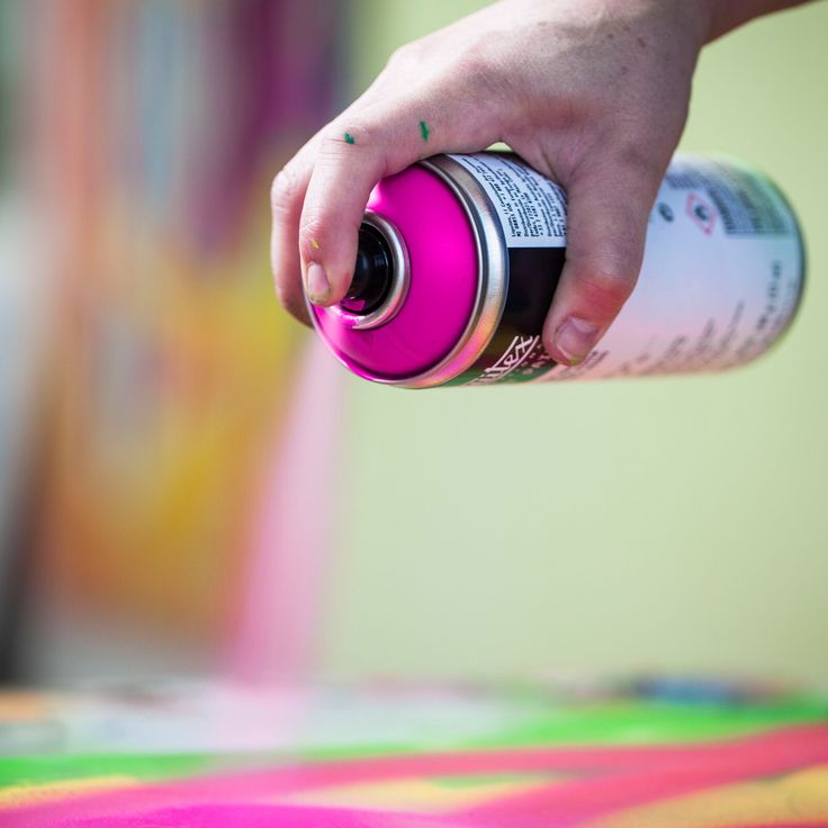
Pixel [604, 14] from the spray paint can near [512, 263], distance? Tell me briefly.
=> Measured in 3D, the distance from pixel [604, 14] to the spray paint can near [512, 263] is 10.1 cm.
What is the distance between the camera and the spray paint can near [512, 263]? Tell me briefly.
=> The distance between the lens and the spray paint can near [512, 263] is 49.9 cm.
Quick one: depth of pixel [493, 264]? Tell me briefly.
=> From the viewpoint of this photo, pixel [493, 264] is 49.4 cm away.
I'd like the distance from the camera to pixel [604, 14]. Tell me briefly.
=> Looking through the camera, pixel [604, 14] is about 54.8 cm away.
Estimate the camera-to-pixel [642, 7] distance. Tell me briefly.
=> The z-distance from the camera to pixel [642, 7] is 55.4 cm.
